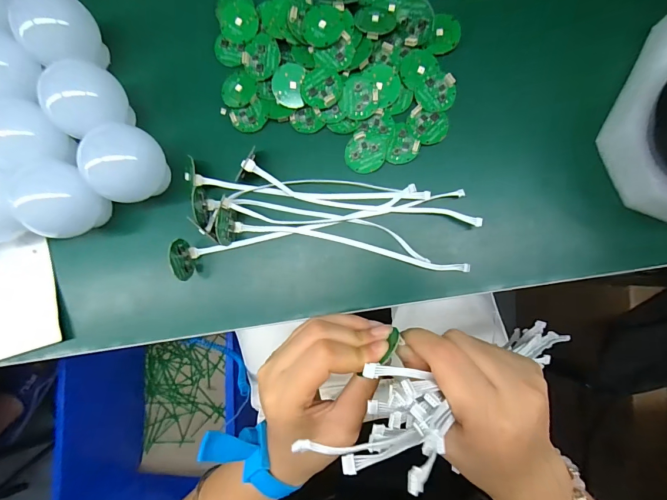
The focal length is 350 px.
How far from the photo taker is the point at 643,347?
53.4cm

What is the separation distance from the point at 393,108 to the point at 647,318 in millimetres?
533

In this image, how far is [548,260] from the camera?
28.5 cm

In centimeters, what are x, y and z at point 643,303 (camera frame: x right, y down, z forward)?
(47.2, 8.1, 53.6)

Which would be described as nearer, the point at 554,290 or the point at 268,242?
the point at 268,242

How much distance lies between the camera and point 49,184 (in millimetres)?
276

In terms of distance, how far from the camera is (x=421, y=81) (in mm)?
300

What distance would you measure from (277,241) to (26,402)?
100.0cm

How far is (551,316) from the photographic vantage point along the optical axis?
26.11 inches

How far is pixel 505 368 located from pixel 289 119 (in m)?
0.253

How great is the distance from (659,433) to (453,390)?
61.5cm

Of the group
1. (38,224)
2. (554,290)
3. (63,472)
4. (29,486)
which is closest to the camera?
(38,224)

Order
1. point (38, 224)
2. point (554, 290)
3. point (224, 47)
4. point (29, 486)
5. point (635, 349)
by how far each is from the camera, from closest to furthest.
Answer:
point (38, 224) → point (224, 47) → point (635, 349) → point (554, 290) → point (29, 486)

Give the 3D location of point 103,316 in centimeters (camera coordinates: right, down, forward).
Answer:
(-21.1, 6.1, 32.3)

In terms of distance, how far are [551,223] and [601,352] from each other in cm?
41.5

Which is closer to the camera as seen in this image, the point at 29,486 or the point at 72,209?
the point at 72,209

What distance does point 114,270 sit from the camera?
1.069ft

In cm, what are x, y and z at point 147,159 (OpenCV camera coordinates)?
(-14.8, -7.2, 28.1)

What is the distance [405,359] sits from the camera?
204mm

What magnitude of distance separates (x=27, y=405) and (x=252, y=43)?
1074 millimetres

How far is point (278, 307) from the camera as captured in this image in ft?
1.025

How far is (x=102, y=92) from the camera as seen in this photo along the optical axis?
0.284 metres

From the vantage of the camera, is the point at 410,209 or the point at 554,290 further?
the point at 554,290
